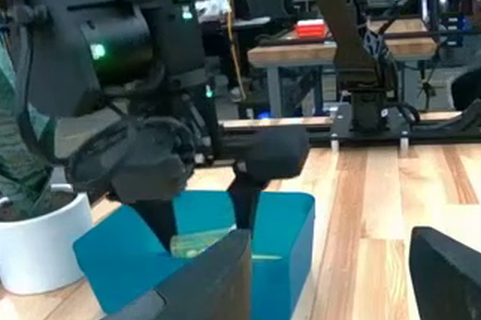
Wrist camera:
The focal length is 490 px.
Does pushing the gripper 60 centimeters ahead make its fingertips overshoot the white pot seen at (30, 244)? Yes.
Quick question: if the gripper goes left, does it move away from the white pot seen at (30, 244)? No.
